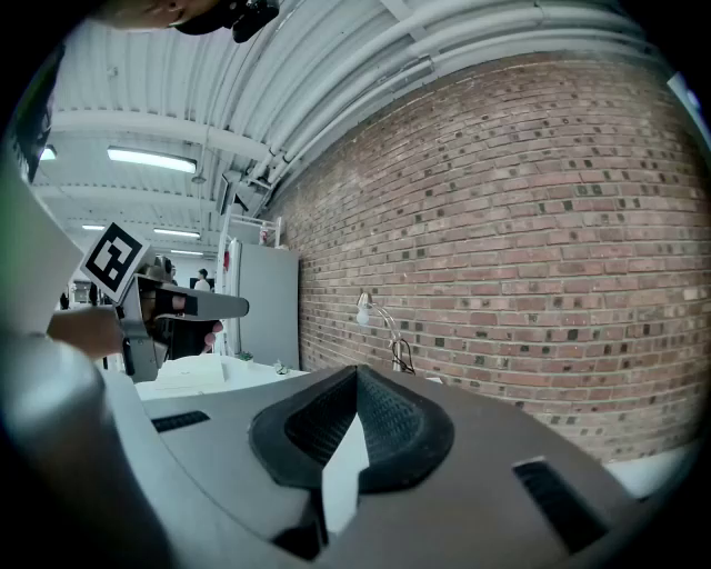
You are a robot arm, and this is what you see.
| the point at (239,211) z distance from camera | 82.5in. |
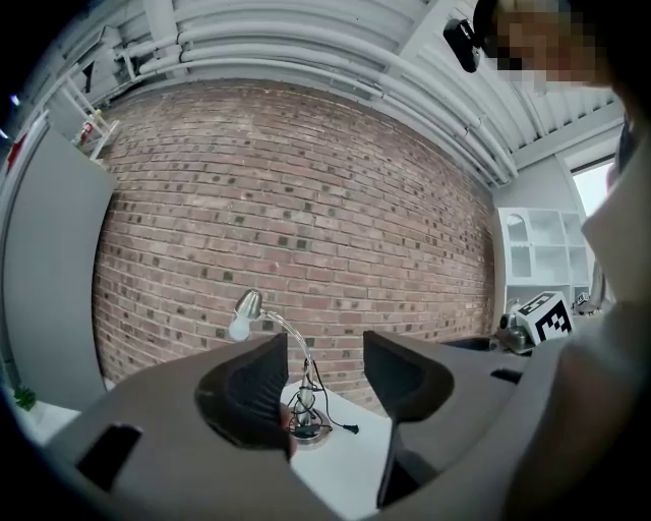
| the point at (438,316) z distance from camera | 32.4in. |
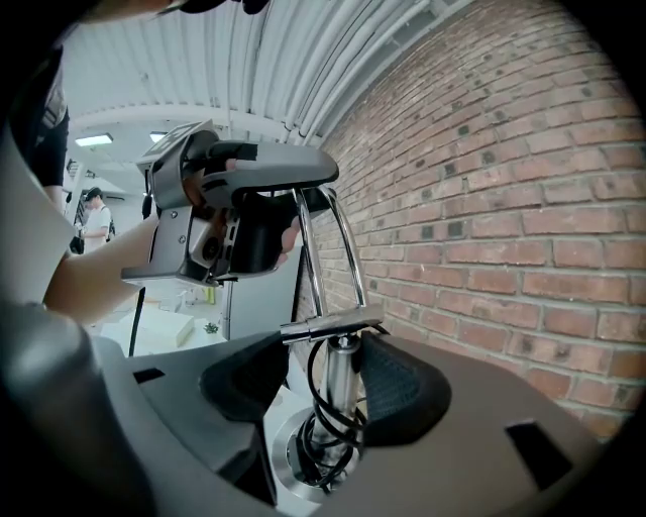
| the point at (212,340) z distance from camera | 22.4in. |
